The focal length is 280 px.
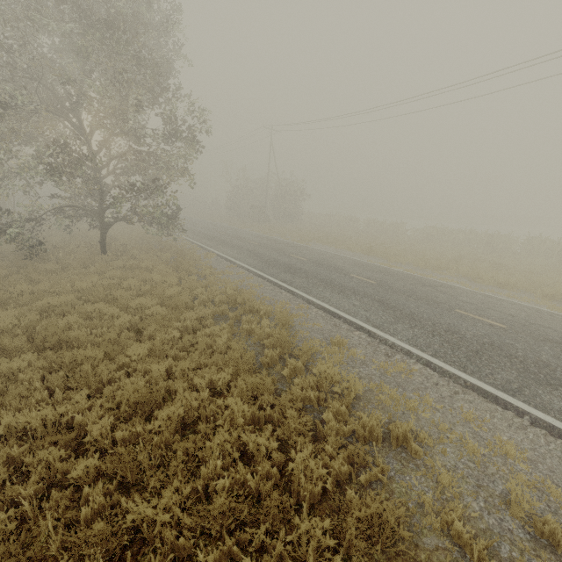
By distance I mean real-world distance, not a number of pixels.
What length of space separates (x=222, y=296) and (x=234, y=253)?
814 cm

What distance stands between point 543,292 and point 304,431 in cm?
1348

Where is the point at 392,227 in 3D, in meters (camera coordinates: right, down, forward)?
(11.78, -5.63, 29.80)

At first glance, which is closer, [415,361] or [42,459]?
[42,459]

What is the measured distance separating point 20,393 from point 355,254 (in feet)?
61.2

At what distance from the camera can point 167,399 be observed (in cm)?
574

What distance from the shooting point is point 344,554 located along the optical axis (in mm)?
3418

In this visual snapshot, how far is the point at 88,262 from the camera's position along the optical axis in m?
14.3

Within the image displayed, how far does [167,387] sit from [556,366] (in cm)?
904

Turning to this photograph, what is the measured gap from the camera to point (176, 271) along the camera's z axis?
525 inches

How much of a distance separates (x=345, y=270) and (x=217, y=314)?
774 centimetres

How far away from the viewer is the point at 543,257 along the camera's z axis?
19875 mm

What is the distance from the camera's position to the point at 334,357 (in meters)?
7.11

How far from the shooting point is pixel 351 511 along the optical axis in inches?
136

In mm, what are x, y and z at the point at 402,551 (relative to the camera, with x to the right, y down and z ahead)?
(1484, 3296, 3430)

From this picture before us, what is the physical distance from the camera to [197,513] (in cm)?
346

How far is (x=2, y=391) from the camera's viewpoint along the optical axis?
5.73m

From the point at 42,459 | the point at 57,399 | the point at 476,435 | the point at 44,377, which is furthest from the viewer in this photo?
the point at 44,377

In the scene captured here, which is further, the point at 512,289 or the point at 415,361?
the point at 512,289

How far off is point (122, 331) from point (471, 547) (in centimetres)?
860

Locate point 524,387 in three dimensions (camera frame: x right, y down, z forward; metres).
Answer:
(5.21, 2.28, 6.01)

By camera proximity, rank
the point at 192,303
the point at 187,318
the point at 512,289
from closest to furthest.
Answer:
the point at 187,318 < the point at 192,303 < the point at 512,289

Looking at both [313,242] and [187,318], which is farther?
[313,242]
